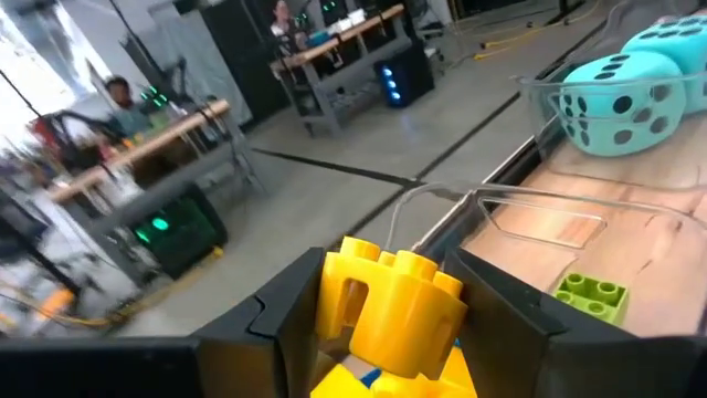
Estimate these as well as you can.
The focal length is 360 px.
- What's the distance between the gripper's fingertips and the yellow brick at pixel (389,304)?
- 34mm
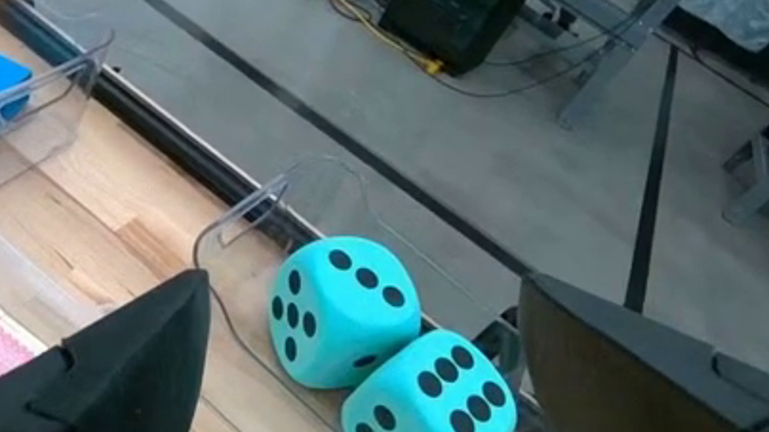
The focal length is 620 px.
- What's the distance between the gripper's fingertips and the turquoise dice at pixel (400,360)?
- 291mm
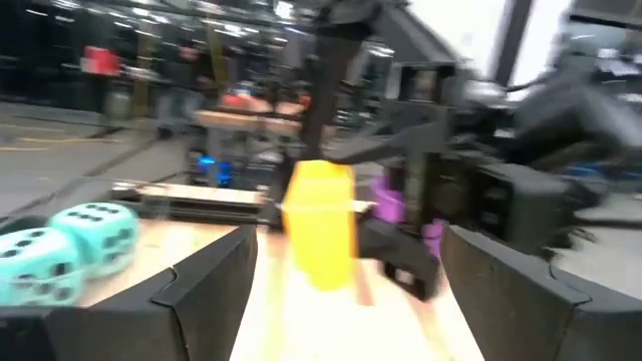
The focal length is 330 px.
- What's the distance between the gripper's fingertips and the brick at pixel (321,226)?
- 49mm
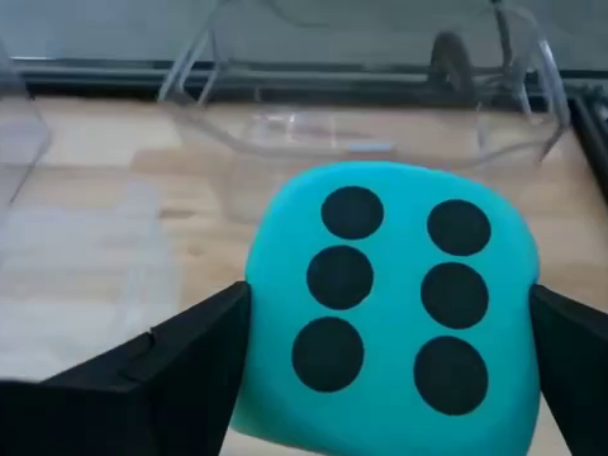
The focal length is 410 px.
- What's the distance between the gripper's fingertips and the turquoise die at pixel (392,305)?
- 10mm
